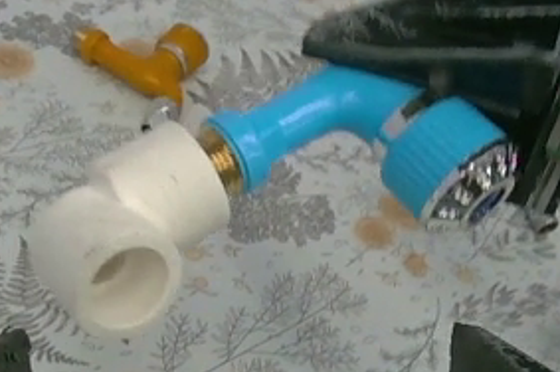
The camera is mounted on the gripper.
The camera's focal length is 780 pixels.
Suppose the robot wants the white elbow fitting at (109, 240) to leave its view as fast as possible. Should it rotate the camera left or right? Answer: right
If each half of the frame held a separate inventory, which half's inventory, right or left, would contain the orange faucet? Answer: left
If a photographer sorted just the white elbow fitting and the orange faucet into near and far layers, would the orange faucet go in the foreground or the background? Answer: the background
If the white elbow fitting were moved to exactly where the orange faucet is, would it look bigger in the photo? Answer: no
